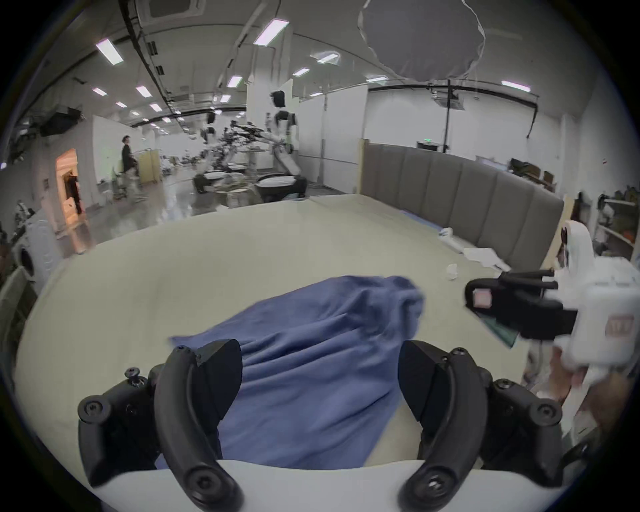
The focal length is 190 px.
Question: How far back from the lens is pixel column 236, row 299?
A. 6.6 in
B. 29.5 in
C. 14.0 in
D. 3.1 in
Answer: C.

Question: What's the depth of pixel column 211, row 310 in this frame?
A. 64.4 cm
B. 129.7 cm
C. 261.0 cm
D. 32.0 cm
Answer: D.

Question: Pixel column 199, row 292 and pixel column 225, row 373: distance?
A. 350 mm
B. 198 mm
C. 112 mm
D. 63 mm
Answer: A.

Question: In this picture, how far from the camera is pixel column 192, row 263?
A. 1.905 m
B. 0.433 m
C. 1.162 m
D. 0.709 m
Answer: B.

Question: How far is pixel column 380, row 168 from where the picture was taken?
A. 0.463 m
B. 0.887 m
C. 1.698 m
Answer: B.

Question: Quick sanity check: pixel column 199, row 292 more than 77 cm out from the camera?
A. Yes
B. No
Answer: B.

